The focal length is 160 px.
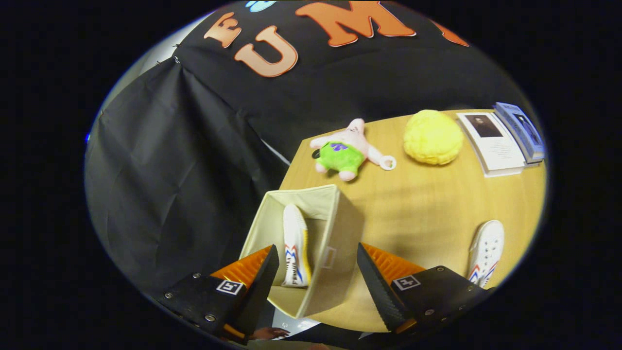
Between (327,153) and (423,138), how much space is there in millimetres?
261

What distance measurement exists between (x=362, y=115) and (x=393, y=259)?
725 mm

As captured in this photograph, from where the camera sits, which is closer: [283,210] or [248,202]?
[283,210]

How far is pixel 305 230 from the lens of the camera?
1.025ft

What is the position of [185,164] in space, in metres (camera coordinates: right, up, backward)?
(-0.672, 0.103, -0.615)

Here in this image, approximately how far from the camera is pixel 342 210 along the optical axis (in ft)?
0.831

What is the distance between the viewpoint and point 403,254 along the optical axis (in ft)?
0.857

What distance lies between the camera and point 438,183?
30.7 cm

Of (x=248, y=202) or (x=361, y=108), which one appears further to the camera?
(x=248, y=202)

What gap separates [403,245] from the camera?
0.275 metres

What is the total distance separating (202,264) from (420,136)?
1.120m

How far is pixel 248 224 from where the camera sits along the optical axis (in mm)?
858

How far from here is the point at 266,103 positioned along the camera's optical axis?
743mm

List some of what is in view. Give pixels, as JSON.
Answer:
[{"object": "open beige fabric storage box", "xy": [311, 243]}]

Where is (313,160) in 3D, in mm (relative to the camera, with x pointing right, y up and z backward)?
(-9, 98, -651)

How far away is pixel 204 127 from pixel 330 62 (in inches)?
30.05

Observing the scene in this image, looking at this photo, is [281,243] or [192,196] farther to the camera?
[192,196]

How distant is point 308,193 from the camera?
29.0 cm
